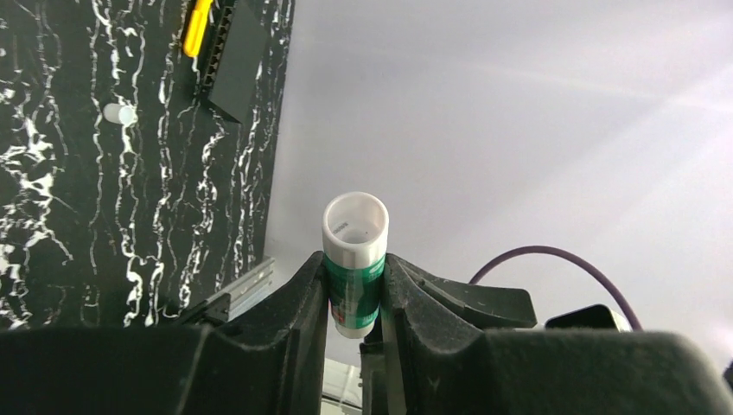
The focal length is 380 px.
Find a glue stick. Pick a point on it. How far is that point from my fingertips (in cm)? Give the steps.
Where the fingertips would meet: pixel (353, 255), depth ≈ 14.9 cm
Glue stick: pixel (354, 215), depth ≈ 11.3 cm
Ahead = object depth - fingertip depth = 11.3 - 14.9 = -3.6 cm
Right of the fingertips ≈ 0.1 cm
Down from the fingertips ≈ -1.6 cm
Distance = √(ahead² + right² + down²) = √((-3.6)² + 0.1² + (-1.6)²) = 3.9 cm
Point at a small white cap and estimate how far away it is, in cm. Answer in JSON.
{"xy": [117, 112], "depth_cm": 38.8}
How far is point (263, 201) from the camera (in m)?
0.81
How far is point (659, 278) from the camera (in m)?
0.72
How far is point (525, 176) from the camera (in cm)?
74.5
